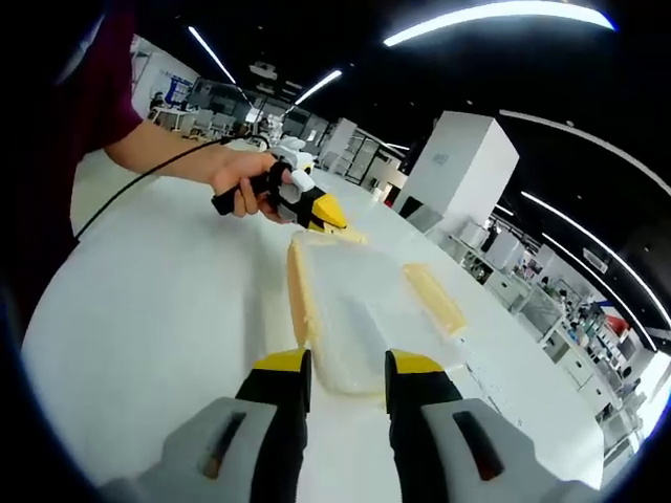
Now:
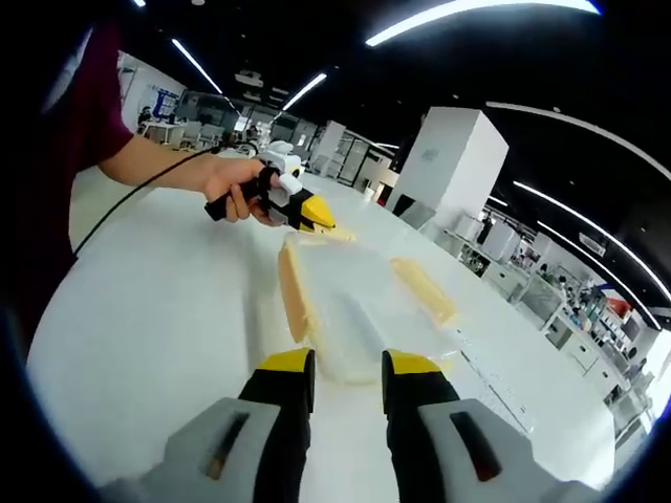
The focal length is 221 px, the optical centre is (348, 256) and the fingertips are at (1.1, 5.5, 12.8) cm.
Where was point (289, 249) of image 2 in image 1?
[296, 248]
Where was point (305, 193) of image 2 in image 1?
[317, 191]
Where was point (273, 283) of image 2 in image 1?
[279, 282]
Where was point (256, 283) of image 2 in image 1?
[261, 281]
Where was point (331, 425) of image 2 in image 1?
[329, 433]
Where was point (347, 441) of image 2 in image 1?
[344, 449]
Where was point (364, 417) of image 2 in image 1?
[362, 426]
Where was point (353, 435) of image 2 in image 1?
[350, 443]
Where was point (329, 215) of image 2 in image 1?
[341, 215]
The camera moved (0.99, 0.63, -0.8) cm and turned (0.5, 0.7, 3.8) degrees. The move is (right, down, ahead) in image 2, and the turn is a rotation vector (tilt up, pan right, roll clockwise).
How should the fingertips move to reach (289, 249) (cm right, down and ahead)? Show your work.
In image 1: (296, 248)
Lens distortion: small
With the camera's turn undone = (296, 248) rotated by (-0.5, -0.7, -3.8) degrees = (293, 253)
Disparity in x = 293 - 289 = 4 px, too small to triangulate
Depth: about 21.0 cm
Right of the camera = (x - centre x) * depth / focal length = (289 - 348) * 21.0 / 221 = -5.6 cm
Down from the camera = (y - centre y) * depth / focal length = (249 - 256) * 21.0 / 221 = -0.7 cm
From the fingertips = (right, down, depth) - fingertips = (-5.6, -0.7, 21.0) - (1.1, 5.5, 12.8) = (-6.7, -6.2, 8.2) cm
Between the fingers? no
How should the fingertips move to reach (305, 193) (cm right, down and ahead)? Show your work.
In image 1: (317, 191)
Lens distortion: small
With the camera's turn undone = (317, 191) rotated by (-0.5, -0.7, -3.8) degrees = (310, 195)
Disparity in x = 310 - 305 = 5 px, too small to triangulate
Depth: about 28.6 cm
Right of the camera: about -5.8 cm
Down from the camera: about -8.6 cm
From the fingertips = (right, down, depth) - fingertips = (-5.8, -8.6, 28.6) - (1.1, 5.5, 12.8) = (-6.9, -14.1, 15.8) cm
Between the fingers? no
